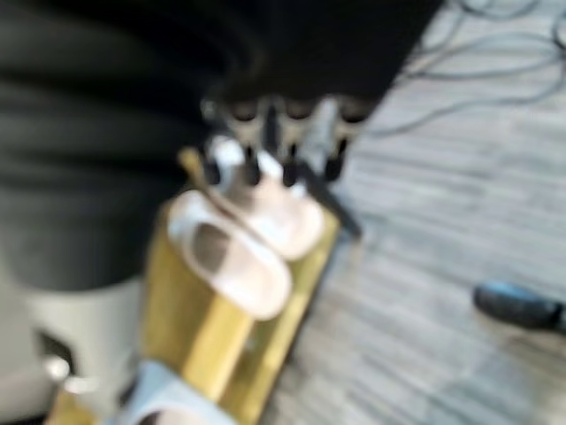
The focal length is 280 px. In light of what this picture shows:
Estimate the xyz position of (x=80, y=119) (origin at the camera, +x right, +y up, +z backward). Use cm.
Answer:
(-4.0, 2.3, -6.0)

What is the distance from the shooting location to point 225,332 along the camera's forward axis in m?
0.410

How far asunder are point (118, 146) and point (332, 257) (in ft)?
2.089

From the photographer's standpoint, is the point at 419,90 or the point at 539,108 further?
the point at 419,90

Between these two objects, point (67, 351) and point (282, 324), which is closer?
point (67, 351)

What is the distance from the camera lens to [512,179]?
1.809ft

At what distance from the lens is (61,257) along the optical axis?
9.0cm

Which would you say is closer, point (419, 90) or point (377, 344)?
point (377, 344)

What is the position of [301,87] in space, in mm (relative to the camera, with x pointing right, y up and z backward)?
(9, 42, -84)

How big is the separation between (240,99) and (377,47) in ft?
0.140

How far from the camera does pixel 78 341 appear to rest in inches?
4.74

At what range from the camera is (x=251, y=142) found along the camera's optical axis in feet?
0.418

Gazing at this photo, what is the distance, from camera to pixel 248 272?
1.229 ft

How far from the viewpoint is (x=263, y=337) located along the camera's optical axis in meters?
0.562

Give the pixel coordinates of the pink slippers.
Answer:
(240, 240)

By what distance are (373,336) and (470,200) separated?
0.344 meters

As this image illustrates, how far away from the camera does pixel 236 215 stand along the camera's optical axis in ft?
1.307

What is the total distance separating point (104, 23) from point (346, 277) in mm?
648
